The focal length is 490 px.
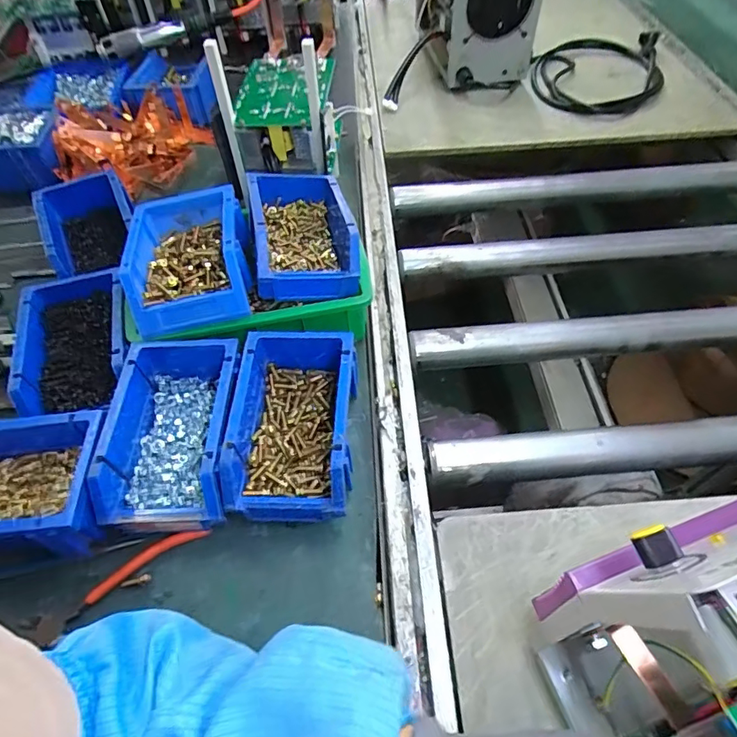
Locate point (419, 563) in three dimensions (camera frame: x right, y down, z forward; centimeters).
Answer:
(4.4, 16.9, 42.7)

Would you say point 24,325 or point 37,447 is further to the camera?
point 24,325

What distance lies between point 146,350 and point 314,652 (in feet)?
1.044

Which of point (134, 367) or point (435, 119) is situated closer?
point (134, 367)

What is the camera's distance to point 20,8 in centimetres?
84.0

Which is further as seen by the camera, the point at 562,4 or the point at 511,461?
the point at 562,4

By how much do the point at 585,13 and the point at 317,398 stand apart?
1151 mm

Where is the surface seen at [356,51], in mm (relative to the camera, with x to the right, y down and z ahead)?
(-25, -665, 1007)

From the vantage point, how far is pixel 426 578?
0.421 m

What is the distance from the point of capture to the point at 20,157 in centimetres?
68.0

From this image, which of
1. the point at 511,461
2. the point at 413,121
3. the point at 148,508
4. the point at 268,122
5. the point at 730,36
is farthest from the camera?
the point at 730,36

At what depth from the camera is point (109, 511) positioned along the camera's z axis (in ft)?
1.318

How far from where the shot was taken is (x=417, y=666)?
1.260 ft

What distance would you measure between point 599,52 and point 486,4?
0.321 meters

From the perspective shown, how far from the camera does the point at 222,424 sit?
1.337 ft

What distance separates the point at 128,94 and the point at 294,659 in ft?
2.844

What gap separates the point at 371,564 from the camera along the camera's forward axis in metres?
0.408

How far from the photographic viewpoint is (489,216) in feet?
3.438

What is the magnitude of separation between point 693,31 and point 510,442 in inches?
45.10

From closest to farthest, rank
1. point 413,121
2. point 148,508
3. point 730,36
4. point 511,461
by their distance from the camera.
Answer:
point 148,508 → point 511,461 → point 413,121 → point 730,36

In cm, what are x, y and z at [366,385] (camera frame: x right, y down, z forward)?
(-0.2, 1.7, 50.7)

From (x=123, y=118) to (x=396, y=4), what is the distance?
704mm

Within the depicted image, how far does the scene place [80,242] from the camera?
61.6 cm
